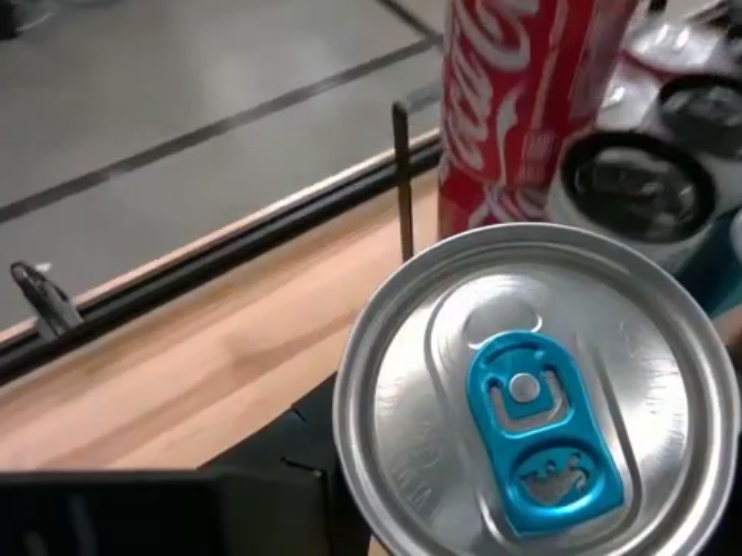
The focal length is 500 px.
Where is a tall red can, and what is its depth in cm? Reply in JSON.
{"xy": [517, 93], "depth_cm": 17.2}
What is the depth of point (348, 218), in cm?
42.5
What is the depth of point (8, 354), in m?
0.334
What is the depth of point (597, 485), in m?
0.064
